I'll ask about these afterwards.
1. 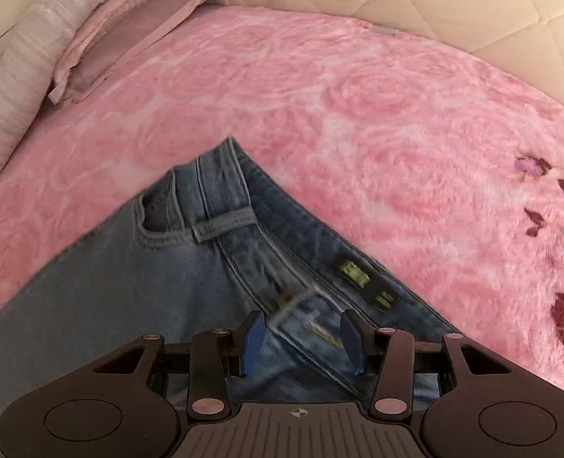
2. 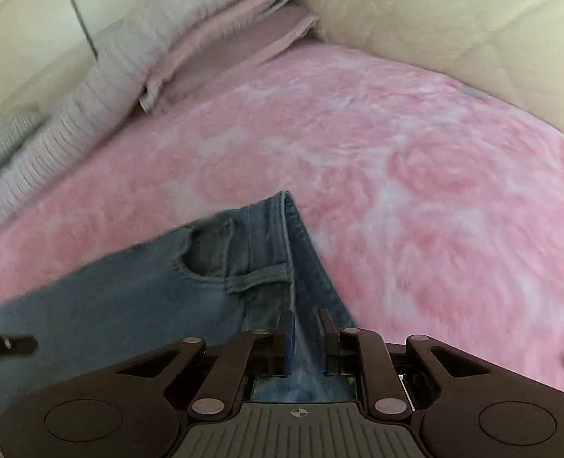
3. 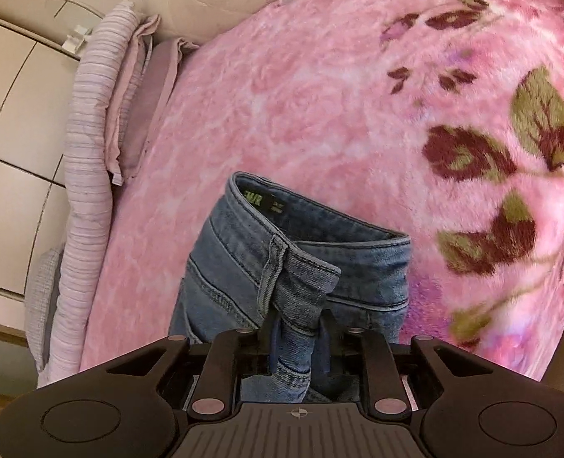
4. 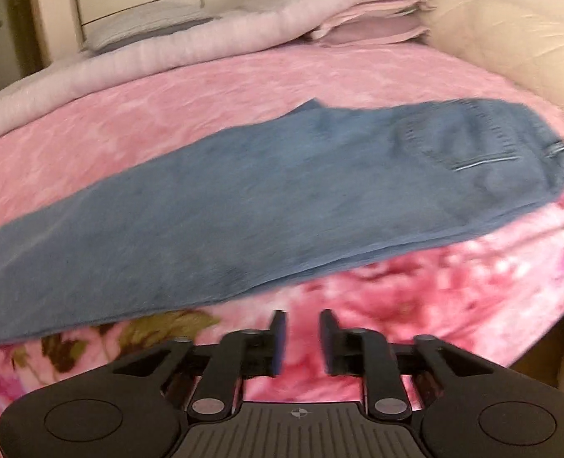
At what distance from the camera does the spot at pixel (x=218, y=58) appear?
About 77.5 centimeters
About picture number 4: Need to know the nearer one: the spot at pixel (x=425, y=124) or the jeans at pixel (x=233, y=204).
The jeans at pixel (x=233, y=204)
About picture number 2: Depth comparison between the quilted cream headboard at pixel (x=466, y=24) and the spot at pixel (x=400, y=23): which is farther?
The spot at pixel (x=400, y=23)
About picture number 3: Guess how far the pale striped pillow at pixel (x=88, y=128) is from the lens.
About 62.2 centimeters
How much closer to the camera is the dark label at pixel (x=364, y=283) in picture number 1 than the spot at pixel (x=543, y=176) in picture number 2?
3.1 centimeters
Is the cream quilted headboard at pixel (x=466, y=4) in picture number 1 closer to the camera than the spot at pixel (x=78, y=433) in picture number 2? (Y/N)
N
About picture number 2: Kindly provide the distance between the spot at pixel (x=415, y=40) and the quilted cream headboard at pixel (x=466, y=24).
About 11.0 centimeters
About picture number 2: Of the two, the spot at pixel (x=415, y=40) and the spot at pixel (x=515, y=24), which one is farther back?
The spot at pixel (x=415, y=40)
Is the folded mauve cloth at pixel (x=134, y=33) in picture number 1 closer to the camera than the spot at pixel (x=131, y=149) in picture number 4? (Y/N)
N
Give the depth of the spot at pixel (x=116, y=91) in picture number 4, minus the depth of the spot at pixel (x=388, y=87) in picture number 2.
20.5 centimeters
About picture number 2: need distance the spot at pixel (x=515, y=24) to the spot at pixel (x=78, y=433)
About 49.3 centimeters
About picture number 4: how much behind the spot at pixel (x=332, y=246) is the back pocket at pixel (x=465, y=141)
About 9.3 centimeters
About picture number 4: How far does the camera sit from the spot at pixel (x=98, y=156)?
About 38.6 centimeters
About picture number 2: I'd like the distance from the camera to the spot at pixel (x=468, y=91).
About 35.5 centimeters
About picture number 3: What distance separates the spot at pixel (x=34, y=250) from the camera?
About 160.2 centimeters
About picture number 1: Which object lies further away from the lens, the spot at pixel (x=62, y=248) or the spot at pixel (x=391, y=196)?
The spot at pixel (x=62, y=248)
